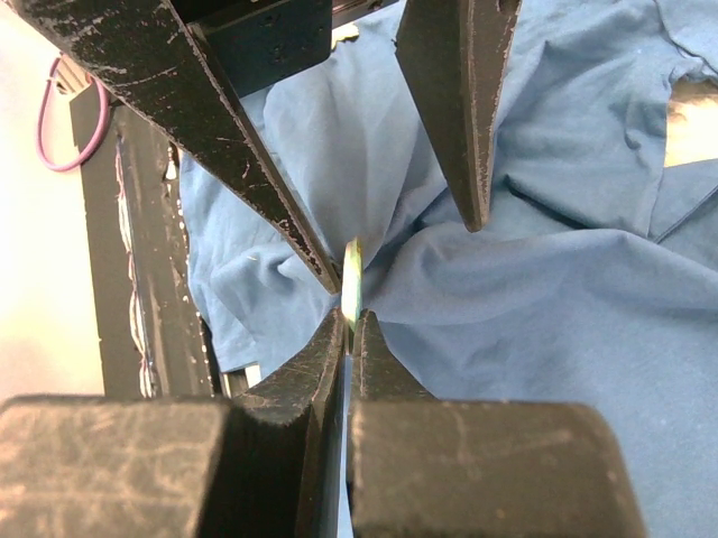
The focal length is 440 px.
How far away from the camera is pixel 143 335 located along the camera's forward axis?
1.285ft

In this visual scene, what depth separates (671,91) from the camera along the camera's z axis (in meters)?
0.259

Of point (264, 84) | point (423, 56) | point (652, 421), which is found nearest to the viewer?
point (423, 56)

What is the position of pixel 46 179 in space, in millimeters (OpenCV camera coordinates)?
(-363, -98, 493)

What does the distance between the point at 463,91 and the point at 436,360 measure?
18.8 cm

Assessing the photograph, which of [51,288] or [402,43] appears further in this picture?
[51,288]

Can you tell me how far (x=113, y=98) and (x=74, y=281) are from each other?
203 mm

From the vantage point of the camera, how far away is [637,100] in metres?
0.268

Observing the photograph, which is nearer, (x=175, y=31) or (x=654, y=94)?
(x=175, y=31)

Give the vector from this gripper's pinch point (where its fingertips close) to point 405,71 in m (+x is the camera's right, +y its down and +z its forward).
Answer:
(0.019, -0.089, 0.008)

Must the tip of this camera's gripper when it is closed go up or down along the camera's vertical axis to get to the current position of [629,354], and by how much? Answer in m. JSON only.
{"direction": "down", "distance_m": 0.032}

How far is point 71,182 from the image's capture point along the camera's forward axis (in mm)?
476

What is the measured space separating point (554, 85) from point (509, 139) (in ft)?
0.154

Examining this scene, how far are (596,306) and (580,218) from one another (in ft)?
0.179

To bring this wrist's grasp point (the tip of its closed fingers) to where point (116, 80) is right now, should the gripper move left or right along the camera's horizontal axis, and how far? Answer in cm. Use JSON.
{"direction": "left", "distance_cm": 4.4}

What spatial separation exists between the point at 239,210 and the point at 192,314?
99mm

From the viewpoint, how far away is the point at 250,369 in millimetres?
347

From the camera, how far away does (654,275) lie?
240 mm

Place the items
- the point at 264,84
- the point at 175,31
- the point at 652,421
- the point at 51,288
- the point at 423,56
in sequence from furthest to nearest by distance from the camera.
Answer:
the point at 51,288 > the point at 652,421 > the point at 264,84 > the point at 423,56 > the point at 175,31

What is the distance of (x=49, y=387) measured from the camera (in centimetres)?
42.4

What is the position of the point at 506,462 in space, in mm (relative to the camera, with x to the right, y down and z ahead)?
(10, 14, 31)

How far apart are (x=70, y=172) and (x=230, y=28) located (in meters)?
0.469

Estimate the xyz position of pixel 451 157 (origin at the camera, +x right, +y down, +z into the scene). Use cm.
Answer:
(2.9, -3.7, 15.1)

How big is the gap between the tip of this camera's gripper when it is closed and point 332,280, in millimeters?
15

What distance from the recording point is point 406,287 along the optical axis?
209 mm

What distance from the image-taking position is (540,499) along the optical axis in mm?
29

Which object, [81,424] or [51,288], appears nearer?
[81,424]
